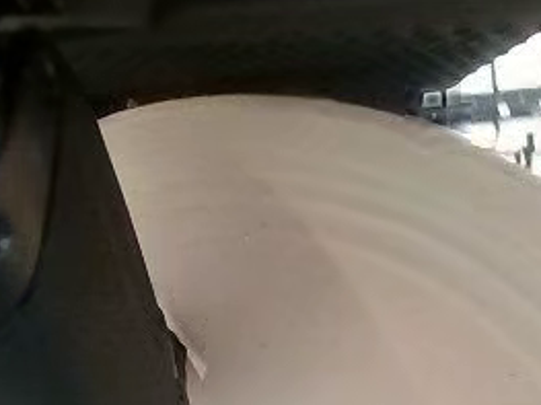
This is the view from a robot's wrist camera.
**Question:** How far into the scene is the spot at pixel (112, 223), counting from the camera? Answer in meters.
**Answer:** It's 0.062 meters away.

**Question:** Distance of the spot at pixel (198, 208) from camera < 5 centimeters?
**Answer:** No

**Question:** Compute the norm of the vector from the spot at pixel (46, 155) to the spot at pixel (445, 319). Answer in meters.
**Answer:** Looks like 0.083 meters.

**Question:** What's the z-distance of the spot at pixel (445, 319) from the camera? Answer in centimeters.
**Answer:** 11.4 centimeters, roughly.

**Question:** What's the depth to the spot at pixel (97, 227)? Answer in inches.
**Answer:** Its depth is about 2.3 inches.

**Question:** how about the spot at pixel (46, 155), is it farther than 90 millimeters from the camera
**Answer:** No

